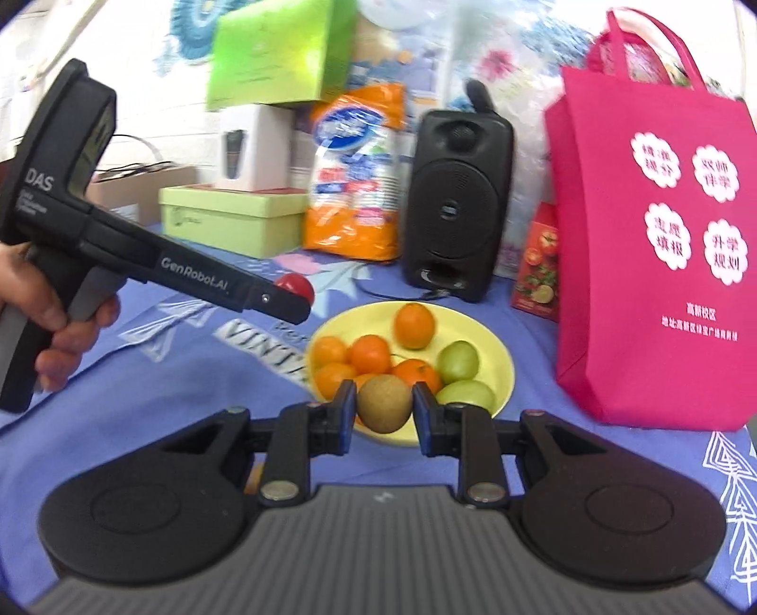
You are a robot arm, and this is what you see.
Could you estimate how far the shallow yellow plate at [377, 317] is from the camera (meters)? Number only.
0.365

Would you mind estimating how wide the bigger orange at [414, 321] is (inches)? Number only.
1.5

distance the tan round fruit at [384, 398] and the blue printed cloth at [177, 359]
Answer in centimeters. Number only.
24.8

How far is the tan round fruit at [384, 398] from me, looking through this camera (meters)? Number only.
0.121

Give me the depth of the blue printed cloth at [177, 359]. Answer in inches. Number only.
11.1

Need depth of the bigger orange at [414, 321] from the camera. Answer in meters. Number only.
0.318

